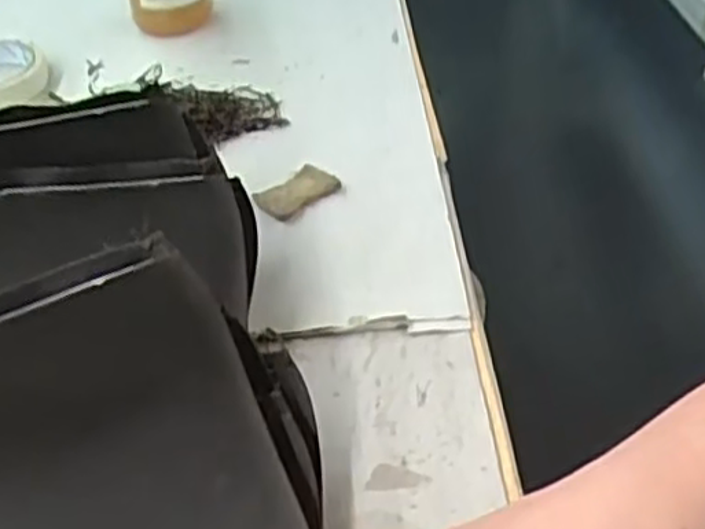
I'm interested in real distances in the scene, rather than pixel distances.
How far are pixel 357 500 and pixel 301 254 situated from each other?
157 mm

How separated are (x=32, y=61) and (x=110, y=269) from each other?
0.365 m

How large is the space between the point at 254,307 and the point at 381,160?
0.149 m

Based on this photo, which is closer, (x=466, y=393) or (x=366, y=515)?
(x=366, y=515)

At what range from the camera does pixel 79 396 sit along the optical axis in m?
0.333

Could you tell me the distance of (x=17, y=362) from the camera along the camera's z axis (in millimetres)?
327

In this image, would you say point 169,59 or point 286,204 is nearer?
point 286,204

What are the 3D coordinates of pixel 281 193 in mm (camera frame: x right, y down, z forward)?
(-42, -42, 517)

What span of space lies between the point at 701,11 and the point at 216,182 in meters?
2.425

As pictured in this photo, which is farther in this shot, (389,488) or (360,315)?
(360,315)

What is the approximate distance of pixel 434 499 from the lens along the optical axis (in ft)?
1.200

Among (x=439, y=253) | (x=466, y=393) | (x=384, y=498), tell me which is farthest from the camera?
(x=439, y=253)

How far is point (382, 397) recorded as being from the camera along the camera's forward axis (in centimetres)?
41.0

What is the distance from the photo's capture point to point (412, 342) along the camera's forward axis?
1.416 feet

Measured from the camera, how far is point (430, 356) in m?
0.423

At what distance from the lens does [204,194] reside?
1.418 ft

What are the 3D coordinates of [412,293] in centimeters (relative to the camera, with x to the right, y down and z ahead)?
(3.1, 1.5, 45.5)

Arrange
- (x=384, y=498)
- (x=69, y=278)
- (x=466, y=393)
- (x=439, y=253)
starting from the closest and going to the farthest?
(x=69, y=278), (x=384, y=498), (x=466, y=393), (x=439, y=253)

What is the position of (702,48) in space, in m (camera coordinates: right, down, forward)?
(0.972, -0.599, 2.493)

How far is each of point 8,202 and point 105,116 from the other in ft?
0.204

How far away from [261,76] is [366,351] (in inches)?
12.36

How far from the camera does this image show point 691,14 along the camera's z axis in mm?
2488

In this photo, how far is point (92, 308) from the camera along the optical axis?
13.28 inches
